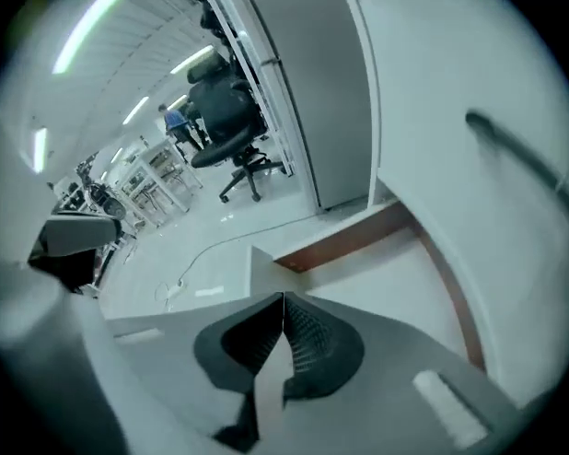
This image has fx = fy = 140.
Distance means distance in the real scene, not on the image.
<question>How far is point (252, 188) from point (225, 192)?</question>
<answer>31.3 cm.</answer>
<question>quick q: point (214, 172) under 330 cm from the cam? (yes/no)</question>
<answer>Yes.</answer>
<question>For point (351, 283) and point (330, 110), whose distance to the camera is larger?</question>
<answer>Point (330, 110).</answer>
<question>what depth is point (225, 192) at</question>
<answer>115.4 cm.</answer>
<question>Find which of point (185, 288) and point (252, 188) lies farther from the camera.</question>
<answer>Point (252, 188).</answer>
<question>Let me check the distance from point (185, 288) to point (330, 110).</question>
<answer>120.7 cm.</answer>
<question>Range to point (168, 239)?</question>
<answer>121.4 cm.</answer>
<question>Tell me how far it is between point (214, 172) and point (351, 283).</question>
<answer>226.4 cm.</answer>
